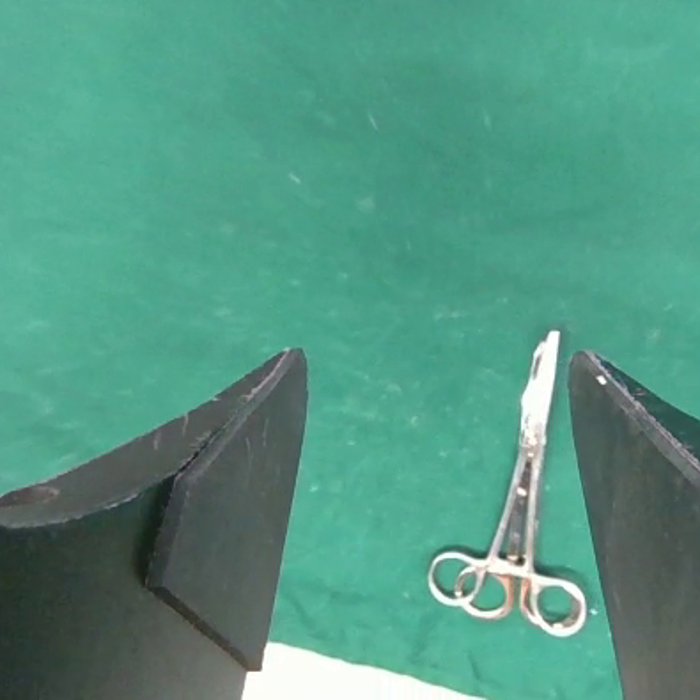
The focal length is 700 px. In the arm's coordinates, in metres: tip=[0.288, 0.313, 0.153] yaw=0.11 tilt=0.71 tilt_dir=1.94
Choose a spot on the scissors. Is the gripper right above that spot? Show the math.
Scissors: at (509, 566)
Spot straight below the gripper: (510, 269)
Offset right in the picture ≈ 0.001 m
Offset up in the picture ≈ -0.133 m
Picture right, in the arm's axes = (cos(yaw), sin(yaw)) = (cos(0.11), sin(0.11)) = (0.994, 0.110)
Picture up, in the arm's axes = (-sin(yaw), cos(yaw)) = (-0.110, 0.994)
Move = offset right × picture right + offset up × picture up = 0.001 × (0.994, 0.110) + (-0.133) × (-0.110, 0.994) = (0.016, -0.132) m
Target = tip + move = (0.288, 0.313) + (0.016, -0.132) = (0.304, 0.181) m
Length of the move = √(0.016² + (-0.132)²) = 0.133 m
Lined up (within 0.02 m)? 0.133 ≥ 0.02, so no
